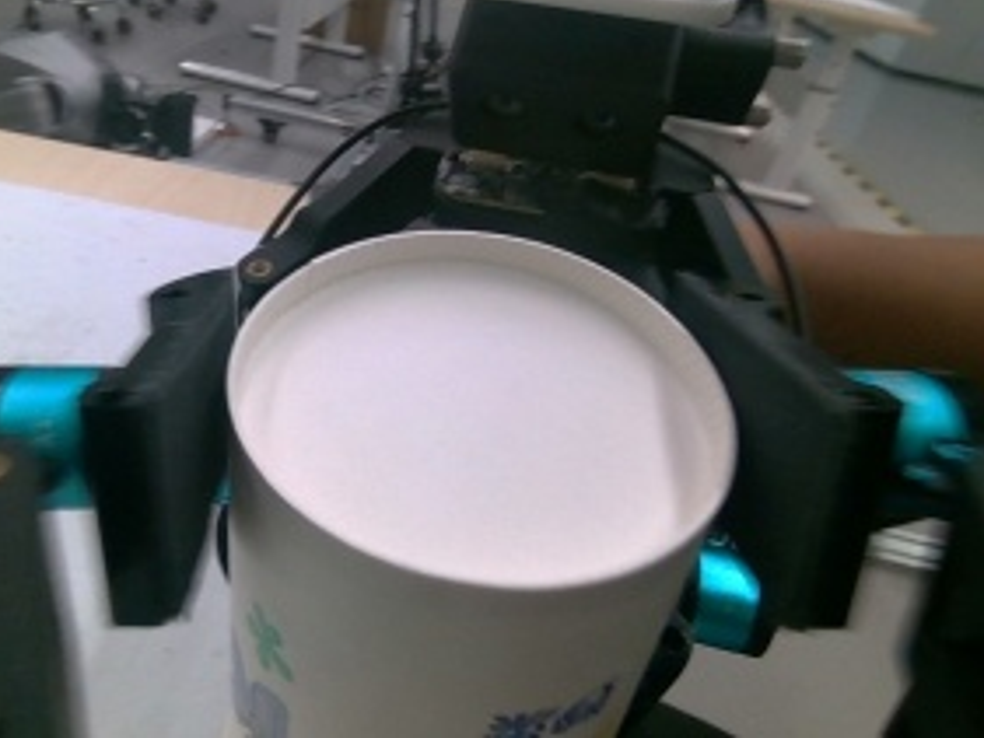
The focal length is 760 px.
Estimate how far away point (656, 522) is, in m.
0.08
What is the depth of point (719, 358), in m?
0.09
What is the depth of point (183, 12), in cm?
338.5
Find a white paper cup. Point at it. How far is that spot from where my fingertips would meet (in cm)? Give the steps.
Where the fingertips would meet: pixel (450, 367), depth ≈ 11.4 cm
White paper cup: pixel (484, 431), depth ≈ 8.3 cm
Ahead = object depth − fingertip depth = 8.3 − 11.4 = -3.1 cm
Right of the fingertips ≈ 0.1 cm
Down from the fingertips ≈ 0.5 cm
Total distance = √(ahead² + right² + down²) = √((-3.1)² + 0.1² + 0.5²) = 3.1 cm
